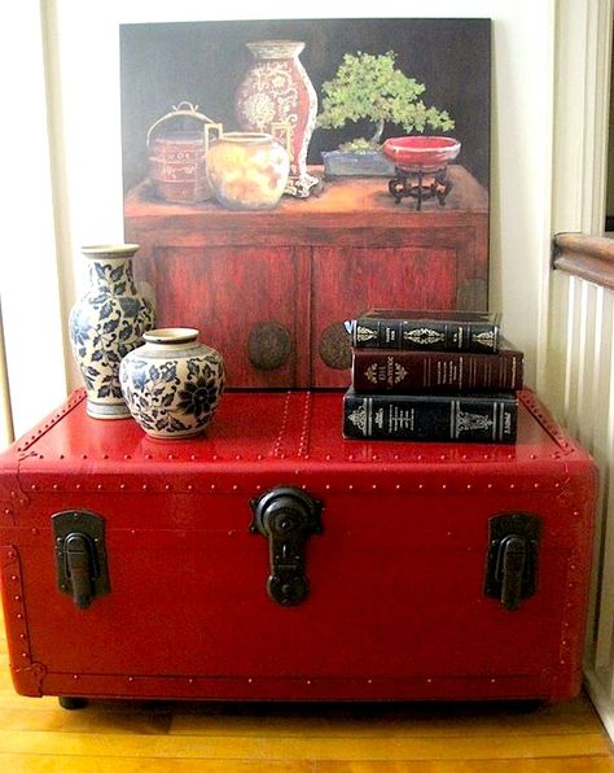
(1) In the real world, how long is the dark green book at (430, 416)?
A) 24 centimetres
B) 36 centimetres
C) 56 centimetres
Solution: A
